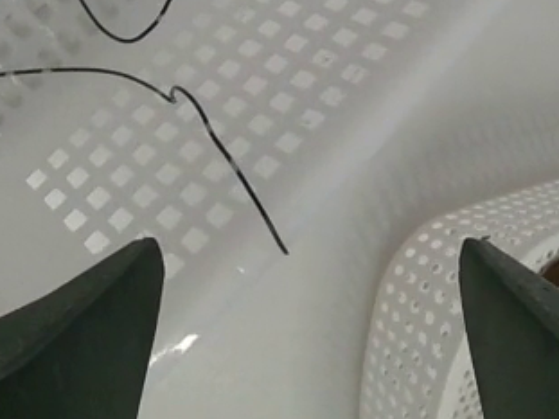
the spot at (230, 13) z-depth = 0.261 m.
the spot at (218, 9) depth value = 0.264 m.
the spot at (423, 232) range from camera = 0.397 m.
